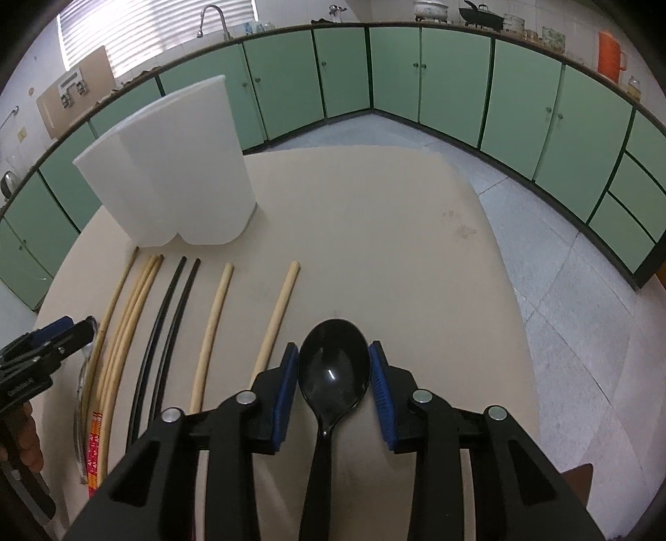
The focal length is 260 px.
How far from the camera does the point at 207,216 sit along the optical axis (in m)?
0.164

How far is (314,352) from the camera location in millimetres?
110

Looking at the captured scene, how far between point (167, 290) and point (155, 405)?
8.8 cm

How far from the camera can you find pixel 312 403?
9.7cm

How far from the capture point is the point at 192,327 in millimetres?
150

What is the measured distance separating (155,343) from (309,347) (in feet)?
0.387

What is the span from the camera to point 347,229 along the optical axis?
185mm

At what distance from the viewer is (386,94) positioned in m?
1.426

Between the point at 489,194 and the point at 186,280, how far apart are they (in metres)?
1.230

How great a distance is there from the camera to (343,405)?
96mm

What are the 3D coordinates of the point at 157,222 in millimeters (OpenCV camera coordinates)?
(-155, -53, 183)

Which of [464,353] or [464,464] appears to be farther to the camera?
[464,353]

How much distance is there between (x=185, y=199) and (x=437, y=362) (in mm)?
185

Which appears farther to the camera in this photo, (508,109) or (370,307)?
(508,109)

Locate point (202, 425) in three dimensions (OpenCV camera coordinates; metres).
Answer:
(-0.040, 0.043, 0.061)

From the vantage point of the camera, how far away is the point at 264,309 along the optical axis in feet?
0.501

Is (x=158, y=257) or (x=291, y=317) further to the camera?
(x=158, y=257)

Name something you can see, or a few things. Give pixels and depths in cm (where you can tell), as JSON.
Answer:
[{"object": "white two-compartment holder", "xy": [175, 167], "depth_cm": 12.3}, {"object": "black spoon", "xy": [333, 375], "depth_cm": 10.2}, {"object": "tiled floor", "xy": [562, 258]}]
